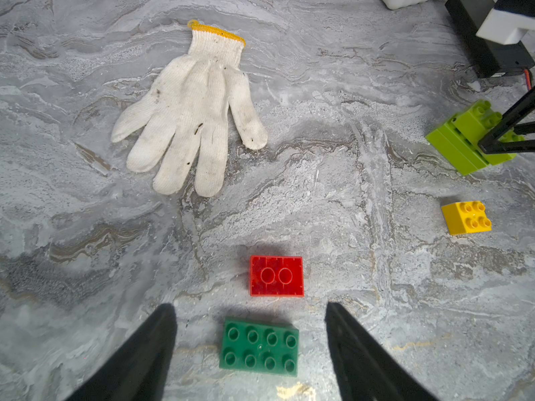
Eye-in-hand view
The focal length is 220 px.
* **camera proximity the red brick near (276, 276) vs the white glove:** The red brick.
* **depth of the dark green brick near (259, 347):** 183 millimeters.
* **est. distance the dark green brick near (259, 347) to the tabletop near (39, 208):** 236 millimeters.
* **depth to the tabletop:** 215 millimeters.
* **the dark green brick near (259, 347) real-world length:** 64 millimeters.
